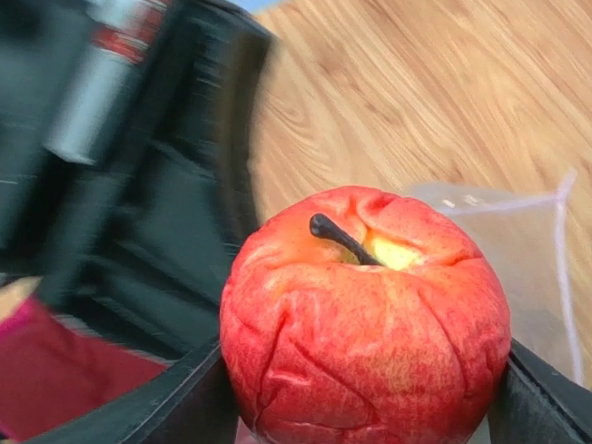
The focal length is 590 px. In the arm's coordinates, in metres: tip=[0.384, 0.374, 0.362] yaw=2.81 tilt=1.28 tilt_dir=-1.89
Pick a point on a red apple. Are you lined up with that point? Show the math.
Red apple: at (366, 333)
Where the gripper would land, going straight down: (357, 350)
Gap right in the image ≈ 0.004 m
Gap up in the image ≈ -0.009 m, ignoring height (the point only appears above the landing spot because of the viewpoint)
Image right, in the arm's axes = (cos(yaw), sin(yaw)) = (cos(2.81), sin(2.81)) = (-0.946, 0.326)
Image up, in the arm's axes = (-sin(yaw), cos(yaw)) = (-0.326, -0.946)
Move = gap right × image right + gap up × image up = 0.004 × (-0.946, 0.326) + (-0.009) × (-0.326, -0.946) = (-0.001, 0.010) m
New position = tip + move = (0.384, 0.374) + (-0.001, 0.010) = (0.383, 0.384) m
Length of the move = √((-0.001)² + 0.010²) = 0.010 m
Lined up (within 0.02 m)? 0.010 < 0.02, so yes
